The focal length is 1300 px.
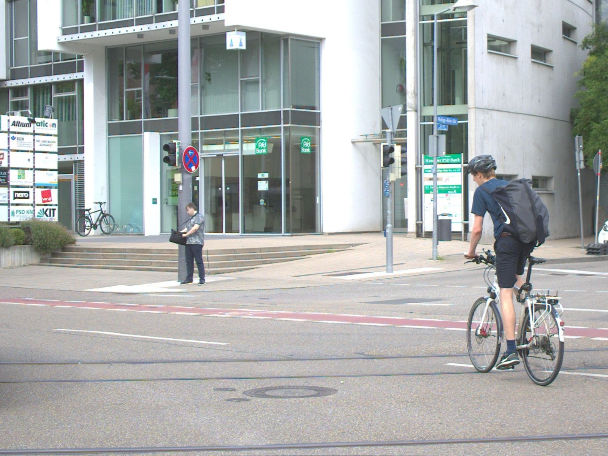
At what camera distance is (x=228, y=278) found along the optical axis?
30340 millimetres

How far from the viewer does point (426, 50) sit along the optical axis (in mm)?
40749

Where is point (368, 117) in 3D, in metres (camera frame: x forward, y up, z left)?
(43.62, 3.68, -2.17)

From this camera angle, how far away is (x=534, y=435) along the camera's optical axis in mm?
8706

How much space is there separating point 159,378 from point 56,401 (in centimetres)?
175

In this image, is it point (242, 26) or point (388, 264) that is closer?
point (388, 264)

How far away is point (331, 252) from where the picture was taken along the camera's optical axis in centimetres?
3595

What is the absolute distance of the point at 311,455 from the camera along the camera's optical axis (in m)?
7.94

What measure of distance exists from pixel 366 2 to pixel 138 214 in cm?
1119

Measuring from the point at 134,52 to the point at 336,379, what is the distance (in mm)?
37192

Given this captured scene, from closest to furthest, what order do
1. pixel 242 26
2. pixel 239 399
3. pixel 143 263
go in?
1. pixel 239 399
2. pixel 143 263
3. pixel 242 26

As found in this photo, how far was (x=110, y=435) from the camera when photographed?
8810mm

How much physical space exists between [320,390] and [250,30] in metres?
32.5

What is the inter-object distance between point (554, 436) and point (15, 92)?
45.0 meters

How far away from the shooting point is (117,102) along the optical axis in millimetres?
46829

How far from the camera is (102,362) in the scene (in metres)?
13.3

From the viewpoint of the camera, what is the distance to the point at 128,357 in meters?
13.6

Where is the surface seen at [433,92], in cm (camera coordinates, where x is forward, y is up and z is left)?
(4121, 426, -409)

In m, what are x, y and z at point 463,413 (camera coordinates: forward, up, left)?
(9.69, -1.37, -1.19)

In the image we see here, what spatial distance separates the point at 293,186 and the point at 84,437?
1295 inches

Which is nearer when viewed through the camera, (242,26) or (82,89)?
(242,26)

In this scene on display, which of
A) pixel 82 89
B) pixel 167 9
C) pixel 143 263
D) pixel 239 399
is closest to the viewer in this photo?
pixel 239 399

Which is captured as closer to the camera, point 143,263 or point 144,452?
point 144,452
